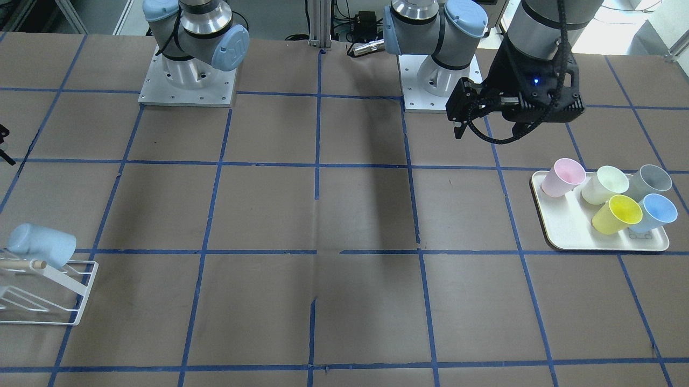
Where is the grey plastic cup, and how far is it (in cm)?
(651, 178), 92.7 cm
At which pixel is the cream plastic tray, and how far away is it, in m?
(566, 220), 0.921 m
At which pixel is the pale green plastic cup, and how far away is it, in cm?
(608, 181), 92.8 cm
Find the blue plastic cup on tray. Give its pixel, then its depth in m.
(657, 210), 0.890 m
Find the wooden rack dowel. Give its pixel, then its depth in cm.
(33, 264), 63.3 cm
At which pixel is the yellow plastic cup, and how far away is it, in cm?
(621, 212), 88.7 cm
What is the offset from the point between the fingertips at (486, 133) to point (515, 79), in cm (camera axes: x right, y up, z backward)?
-1.6, 4.2, 13.2
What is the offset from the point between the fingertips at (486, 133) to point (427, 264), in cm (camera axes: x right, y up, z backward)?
-3.3, -25.4, -27.1
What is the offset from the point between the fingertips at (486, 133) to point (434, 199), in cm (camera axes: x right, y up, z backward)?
0.4, -10.6, -35.8
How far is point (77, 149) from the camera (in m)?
0.957
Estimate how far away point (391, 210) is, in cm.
91.3
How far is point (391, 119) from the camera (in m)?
1.058
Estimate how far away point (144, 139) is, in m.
0.989
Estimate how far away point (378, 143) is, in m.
1.018
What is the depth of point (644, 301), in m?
0.832
